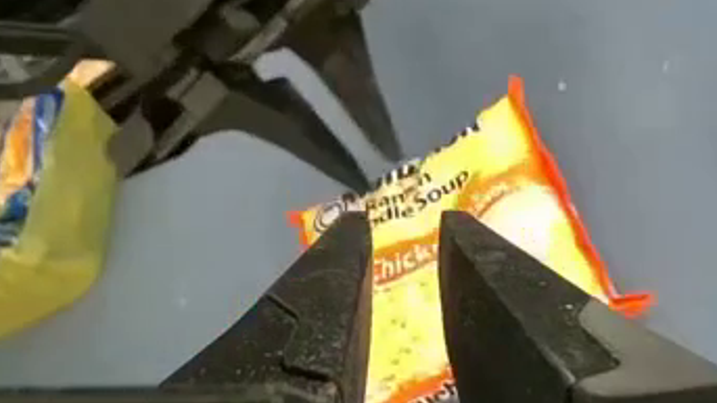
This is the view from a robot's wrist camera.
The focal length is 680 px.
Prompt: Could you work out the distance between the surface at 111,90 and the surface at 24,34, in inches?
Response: ~3.5in.

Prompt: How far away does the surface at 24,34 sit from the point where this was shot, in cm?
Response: ~51.6cm.

